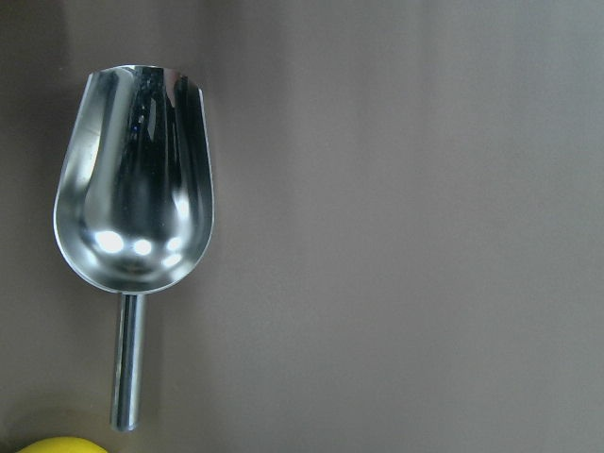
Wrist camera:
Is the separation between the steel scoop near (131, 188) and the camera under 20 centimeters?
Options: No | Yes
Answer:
No
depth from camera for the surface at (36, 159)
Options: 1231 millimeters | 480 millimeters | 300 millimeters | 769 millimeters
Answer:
300 millimeters
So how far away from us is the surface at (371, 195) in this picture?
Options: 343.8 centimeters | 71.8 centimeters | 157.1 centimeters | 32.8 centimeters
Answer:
32.8 centimeters
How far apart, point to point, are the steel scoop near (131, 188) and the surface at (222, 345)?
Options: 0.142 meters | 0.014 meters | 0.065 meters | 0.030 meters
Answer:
0.142 meters
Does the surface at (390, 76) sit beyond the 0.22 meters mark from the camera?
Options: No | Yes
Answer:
Yes
